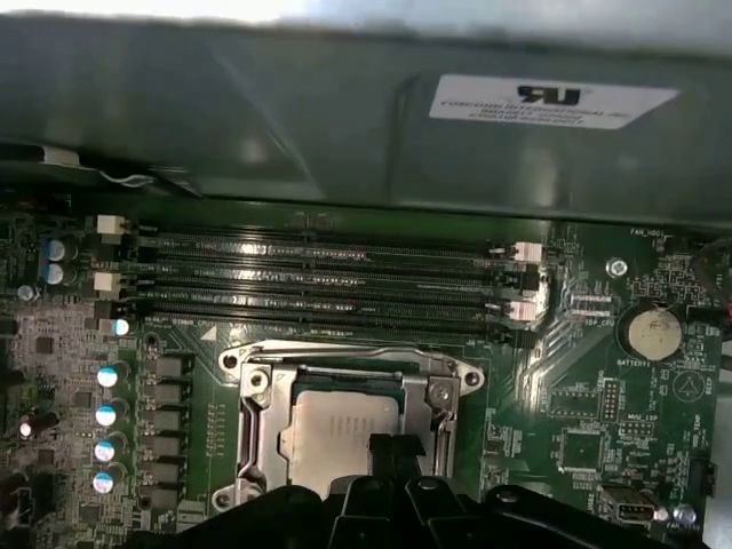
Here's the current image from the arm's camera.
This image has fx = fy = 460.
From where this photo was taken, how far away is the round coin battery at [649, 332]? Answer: Roughly 16.9 cm from the viewpoint.
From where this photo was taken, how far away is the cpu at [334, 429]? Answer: Roughly 17.1 cm from the viewpoint.
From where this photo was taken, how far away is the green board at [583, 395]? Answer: Roughly 17.7 cm from the viewpoint.
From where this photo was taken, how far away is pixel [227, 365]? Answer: Roughly 17.9 cm from the viewpoint.
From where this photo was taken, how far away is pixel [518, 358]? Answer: Roughly 17.7 cm from the viewpoint.
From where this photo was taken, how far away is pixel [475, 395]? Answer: Roughly 17.8 cm from the viewpoint.
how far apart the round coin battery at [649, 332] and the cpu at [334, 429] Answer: Roughly 12.4 cm.
